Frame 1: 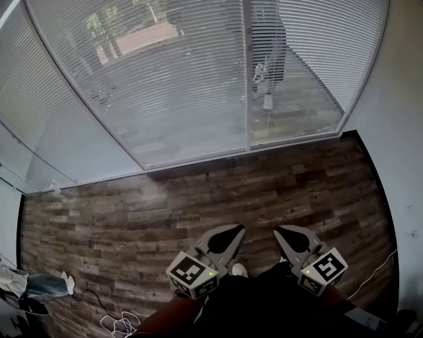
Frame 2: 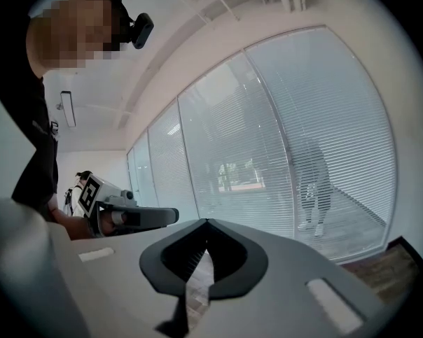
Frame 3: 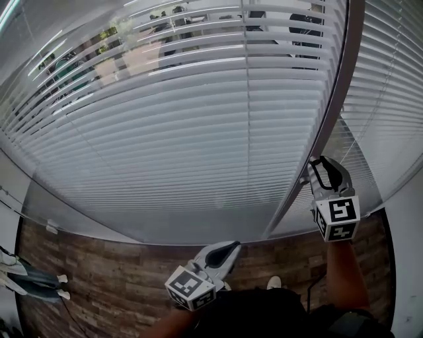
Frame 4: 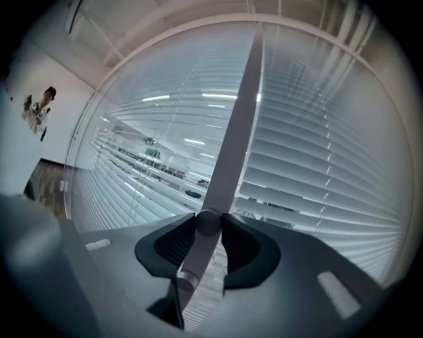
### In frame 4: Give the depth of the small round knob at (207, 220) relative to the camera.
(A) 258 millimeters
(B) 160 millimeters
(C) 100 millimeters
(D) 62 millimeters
C

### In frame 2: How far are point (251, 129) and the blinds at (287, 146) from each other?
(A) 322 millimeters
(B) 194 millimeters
A

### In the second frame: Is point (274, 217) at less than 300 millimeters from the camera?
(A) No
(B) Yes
A

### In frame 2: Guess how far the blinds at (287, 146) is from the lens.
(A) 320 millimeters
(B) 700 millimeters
B

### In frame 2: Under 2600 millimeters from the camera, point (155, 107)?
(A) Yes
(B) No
A

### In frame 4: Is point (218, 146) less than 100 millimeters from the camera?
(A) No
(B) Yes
A

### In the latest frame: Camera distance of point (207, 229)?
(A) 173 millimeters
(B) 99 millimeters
B

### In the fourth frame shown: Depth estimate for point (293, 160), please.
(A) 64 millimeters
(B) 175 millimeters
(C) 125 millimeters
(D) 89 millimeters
C

